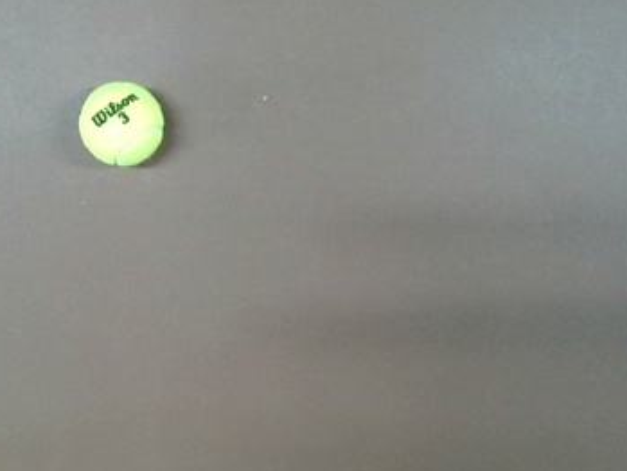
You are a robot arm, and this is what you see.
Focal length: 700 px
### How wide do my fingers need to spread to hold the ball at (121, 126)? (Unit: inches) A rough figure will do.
3 inches.

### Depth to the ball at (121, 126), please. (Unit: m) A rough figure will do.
0.55 meters.

